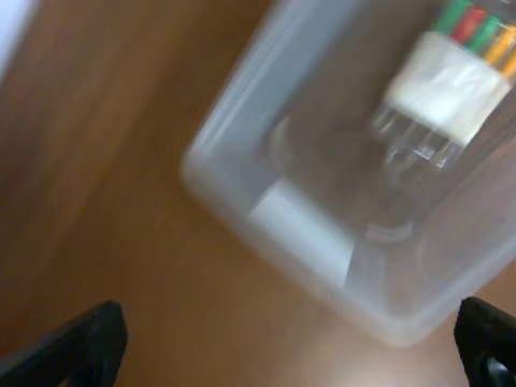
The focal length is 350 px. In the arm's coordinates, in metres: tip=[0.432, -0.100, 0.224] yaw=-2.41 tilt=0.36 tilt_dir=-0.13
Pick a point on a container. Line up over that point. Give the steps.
Container: at (391, 240)
Going straight down, the gripper lands at: (352, 187)
Offset right in the image ≈ 0.037 m
Offset up in the image ≈ -0.047 m
Image right, in the arm's axes = (cos(yaw), sin(yaw)) = (cos(-2.41), sin(-2.41)) = (-0.744, -0.668)
Image up, in the arm's axes = (-sin(yaw), cos(yaw)) = (0.668, -0.744)
Move = offset right × image right + offset up × image up = 0.037 × (-0.744, -0.668) + (-0.047) × (0.668, -0.744) = (-0.059, 0.010) m
Goal = tip + move = (0.432, -0.100) + (-0.059, 0.010) = (0.373, -0.090) m
Length of the move = √((-0.059)² + 0.010²) = 0.060 m
Already lined up (within 0.02 m)? 0.060 ≥ 0.02, so no
